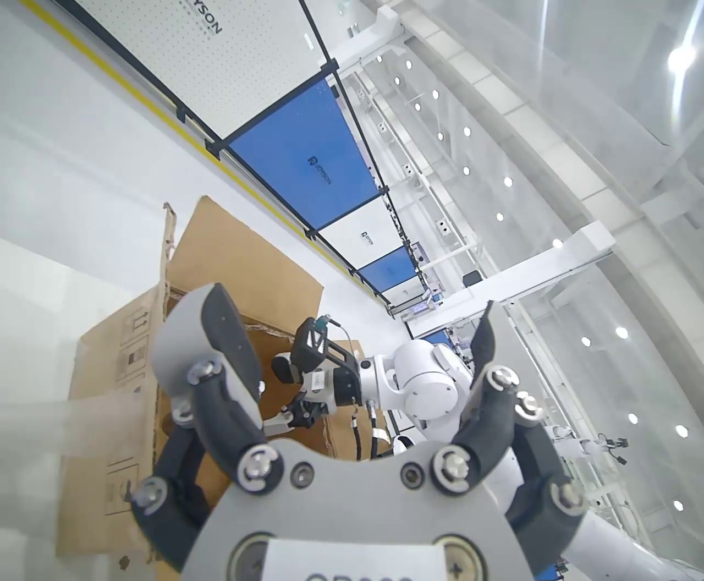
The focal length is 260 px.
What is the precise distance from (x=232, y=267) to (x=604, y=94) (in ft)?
23.052

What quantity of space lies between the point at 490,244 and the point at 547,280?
1779 mm

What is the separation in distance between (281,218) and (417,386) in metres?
2.780

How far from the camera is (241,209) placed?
2110mm

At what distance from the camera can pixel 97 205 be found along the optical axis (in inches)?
39.42

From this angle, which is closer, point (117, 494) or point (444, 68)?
point (117, 494)

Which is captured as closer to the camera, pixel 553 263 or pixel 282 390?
pixel 282 390

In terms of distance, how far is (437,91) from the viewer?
7.050 m

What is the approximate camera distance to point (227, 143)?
2083 mm

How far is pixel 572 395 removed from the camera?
21.636 ft

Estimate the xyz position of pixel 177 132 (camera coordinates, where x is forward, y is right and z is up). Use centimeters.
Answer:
(173.6, -124.8, 109.1)

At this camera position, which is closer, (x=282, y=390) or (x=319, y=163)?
(x=282, y=390)

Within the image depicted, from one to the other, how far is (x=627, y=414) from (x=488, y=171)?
7.133 meters

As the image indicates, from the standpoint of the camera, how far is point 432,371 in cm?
36.2

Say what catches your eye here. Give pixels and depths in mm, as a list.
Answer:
- box wall (120, 364): 251 mm

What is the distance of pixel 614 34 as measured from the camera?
11.475ft

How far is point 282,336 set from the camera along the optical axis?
0.460m

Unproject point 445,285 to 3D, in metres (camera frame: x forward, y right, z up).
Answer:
(7.041, 2.339, 0.145)
